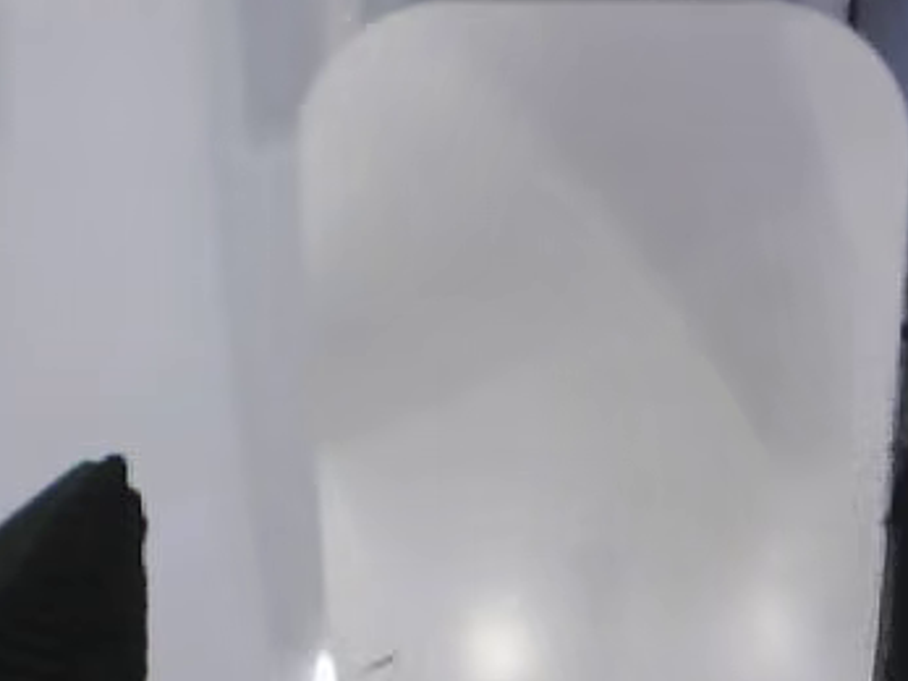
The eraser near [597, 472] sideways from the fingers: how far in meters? 0.011 meters right
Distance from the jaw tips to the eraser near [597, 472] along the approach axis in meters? 0.035 meters
